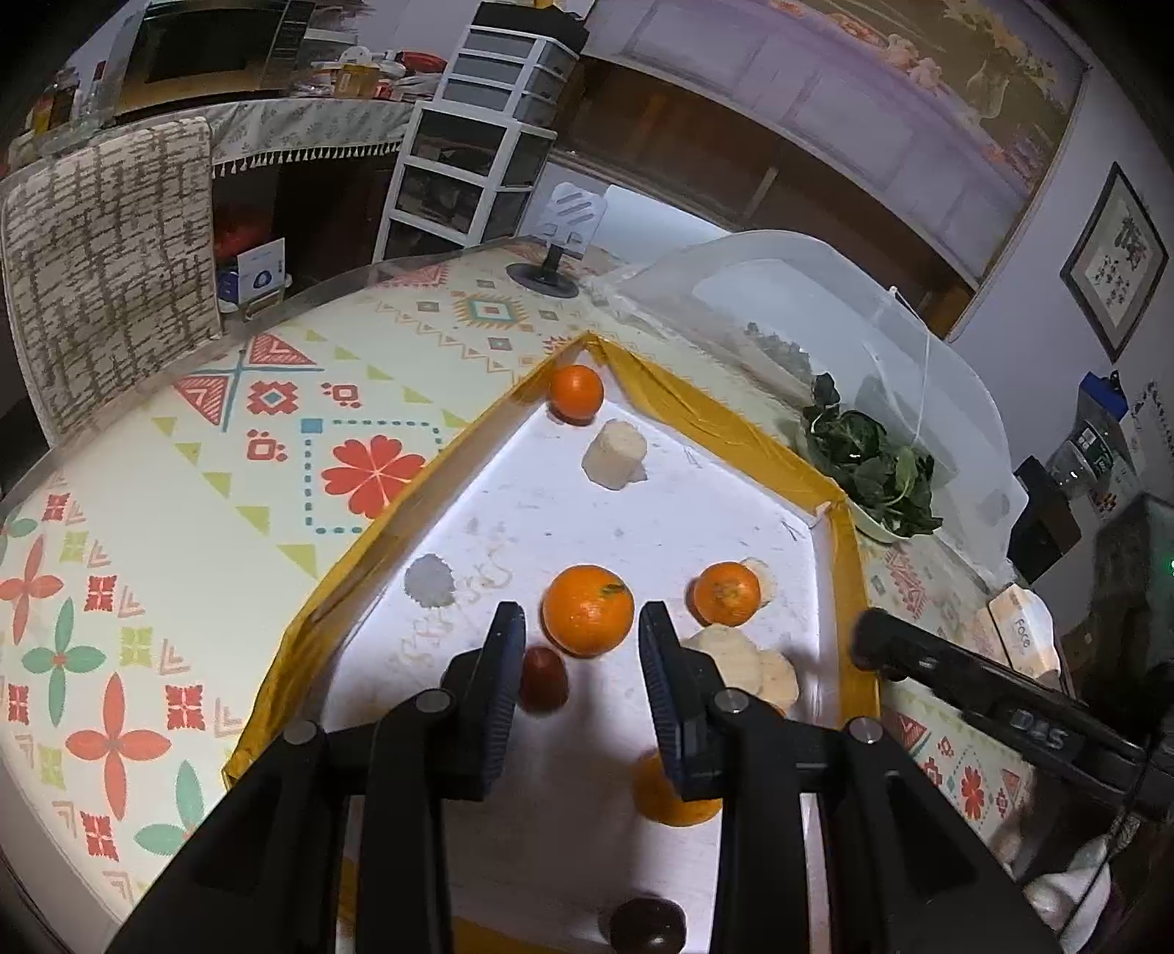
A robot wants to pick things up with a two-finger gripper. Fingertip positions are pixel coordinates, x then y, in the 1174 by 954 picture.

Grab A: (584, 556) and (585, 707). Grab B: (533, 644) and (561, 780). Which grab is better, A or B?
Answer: A

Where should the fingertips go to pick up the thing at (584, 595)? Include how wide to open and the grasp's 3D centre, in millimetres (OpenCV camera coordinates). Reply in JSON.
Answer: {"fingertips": [[525, 579], [632, 667]], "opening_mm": 58, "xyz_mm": [-2, 52, 183]}

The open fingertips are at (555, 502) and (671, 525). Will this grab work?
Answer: No

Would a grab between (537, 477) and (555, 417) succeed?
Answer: No

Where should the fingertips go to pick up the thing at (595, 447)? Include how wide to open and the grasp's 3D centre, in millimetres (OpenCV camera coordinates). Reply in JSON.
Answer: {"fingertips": [[553, 454], [659, 478]], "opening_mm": 67, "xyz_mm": [15, -18, 258]}

